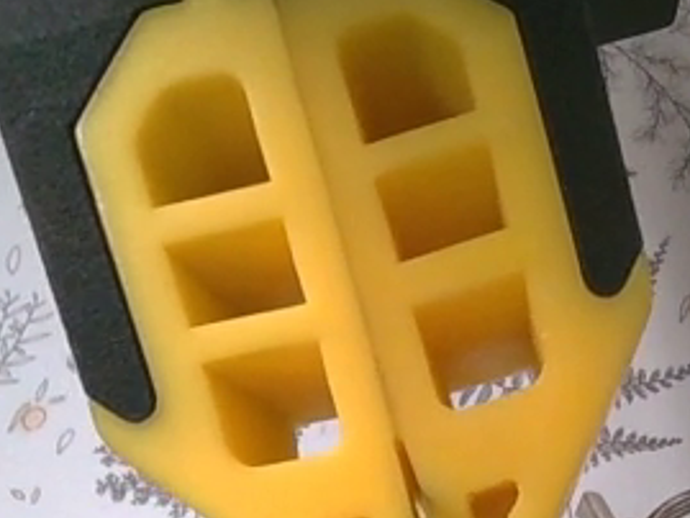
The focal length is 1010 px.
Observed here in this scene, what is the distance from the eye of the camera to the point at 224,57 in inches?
3.53

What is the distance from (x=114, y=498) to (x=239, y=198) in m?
0.222

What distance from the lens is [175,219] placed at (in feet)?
0.295

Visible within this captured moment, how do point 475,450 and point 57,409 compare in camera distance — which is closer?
point 475,450

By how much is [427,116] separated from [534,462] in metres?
0.035

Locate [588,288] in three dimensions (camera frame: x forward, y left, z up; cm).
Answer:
(8.7, -2.2, -0.3)

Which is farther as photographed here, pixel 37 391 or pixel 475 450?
pixel 37 391

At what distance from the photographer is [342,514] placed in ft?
0.291

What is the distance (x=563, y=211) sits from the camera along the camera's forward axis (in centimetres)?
8.7

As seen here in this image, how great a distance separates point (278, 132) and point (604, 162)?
0.028 metres

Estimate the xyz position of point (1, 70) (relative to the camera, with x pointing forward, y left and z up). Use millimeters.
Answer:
(92, 30, 16)

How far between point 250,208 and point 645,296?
36mm

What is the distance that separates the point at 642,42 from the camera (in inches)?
13.86

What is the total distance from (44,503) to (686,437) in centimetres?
18.3

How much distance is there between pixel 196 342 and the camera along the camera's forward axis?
0.295 feet

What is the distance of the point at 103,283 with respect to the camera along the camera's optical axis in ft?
0.299

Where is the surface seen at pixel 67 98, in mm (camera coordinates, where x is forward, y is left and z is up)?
(92, 24, 14)

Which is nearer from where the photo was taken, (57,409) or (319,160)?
(319,160)

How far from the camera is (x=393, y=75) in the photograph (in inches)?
3.72

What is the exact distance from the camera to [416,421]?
0.293 feet

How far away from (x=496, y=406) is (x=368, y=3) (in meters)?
0.037
